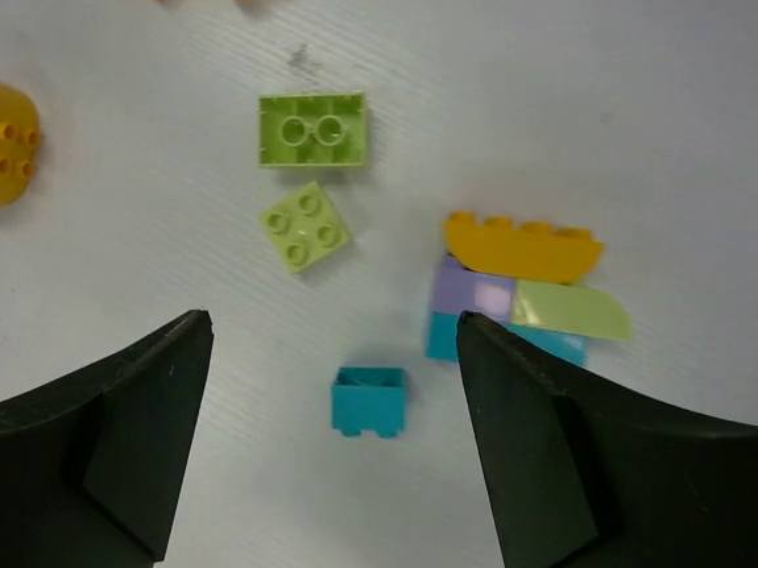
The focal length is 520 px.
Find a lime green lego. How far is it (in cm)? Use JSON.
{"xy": [307, 129], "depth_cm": 22.3}
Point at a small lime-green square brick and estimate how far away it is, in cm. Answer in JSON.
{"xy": [305, 228], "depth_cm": 22.9}
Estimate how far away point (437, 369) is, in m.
0.24
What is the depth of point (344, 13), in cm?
24.1
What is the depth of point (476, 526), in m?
0.24
